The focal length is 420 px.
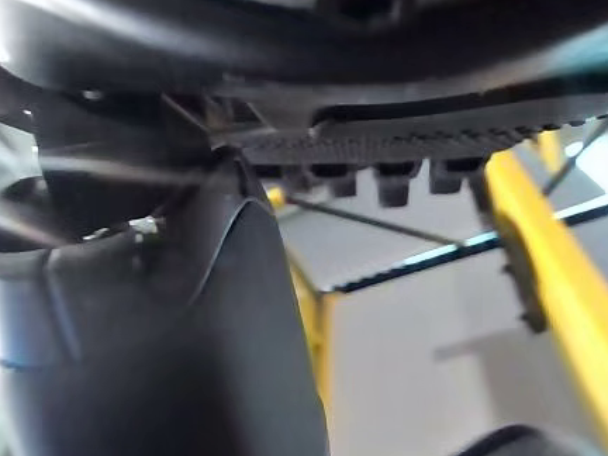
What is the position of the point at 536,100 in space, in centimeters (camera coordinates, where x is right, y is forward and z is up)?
(3.7, 6.5, 2.0)

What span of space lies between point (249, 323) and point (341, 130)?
0.035 meters

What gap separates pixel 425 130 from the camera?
0.073 meters

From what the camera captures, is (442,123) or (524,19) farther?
(442,123)

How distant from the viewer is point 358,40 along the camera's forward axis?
0.052 metres

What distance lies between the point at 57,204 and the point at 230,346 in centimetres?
3.3

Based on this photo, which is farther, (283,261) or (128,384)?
(283,261)

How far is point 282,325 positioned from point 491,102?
50 millimetres

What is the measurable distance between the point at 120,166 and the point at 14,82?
0.020 meters

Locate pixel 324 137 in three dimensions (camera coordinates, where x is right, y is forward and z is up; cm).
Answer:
(0.4, 7.4, 1.6)

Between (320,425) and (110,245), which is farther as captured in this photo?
(320,425)

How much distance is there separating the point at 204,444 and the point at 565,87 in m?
0.074

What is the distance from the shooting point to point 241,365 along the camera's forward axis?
6.3 cm

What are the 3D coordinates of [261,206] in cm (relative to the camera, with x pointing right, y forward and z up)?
(-0.7, 7.2, 0.4)

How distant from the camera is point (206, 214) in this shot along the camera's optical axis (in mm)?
61

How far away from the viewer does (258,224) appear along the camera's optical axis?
70 mm

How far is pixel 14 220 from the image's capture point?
63mm

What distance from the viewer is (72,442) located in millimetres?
57

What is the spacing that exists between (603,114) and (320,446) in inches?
3.16

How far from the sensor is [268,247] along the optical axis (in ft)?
0.234

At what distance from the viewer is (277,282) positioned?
7.4cm
